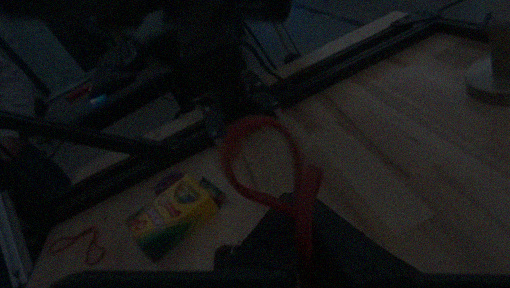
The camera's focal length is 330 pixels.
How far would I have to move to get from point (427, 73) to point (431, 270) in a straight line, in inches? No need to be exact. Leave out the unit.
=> 12
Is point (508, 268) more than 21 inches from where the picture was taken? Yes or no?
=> No.
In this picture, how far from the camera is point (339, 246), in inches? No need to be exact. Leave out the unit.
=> 3
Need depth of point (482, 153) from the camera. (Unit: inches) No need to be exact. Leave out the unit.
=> 12
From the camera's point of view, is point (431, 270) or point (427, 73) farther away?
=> point (427, 73)
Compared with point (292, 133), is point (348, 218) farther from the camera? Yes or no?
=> No.
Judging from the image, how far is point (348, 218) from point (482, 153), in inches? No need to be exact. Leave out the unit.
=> 6
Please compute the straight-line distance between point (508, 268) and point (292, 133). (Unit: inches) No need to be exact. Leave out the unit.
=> 12
